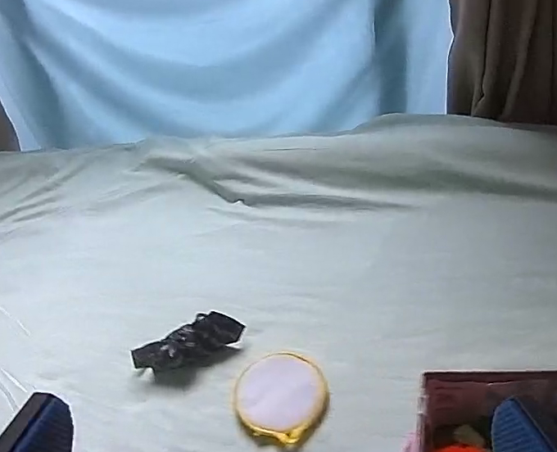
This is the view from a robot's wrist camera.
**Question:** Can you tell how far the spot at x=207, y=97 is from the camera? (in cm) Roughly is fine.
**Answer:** 120 cm

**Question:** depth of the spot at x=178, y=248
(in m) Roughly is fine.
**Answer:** 0.78 m

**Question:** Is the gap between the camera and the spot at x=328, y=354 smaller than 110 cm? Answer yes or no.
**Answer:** yes

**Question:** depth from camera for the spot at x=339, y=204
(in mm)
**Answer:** 795 mm

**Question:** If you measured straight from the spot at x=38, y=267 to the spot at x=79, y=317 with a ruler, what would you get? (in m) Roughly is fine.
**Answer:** 0.17 m

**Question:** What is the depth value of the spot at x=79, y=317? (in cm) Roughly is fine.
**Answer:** 70 cm

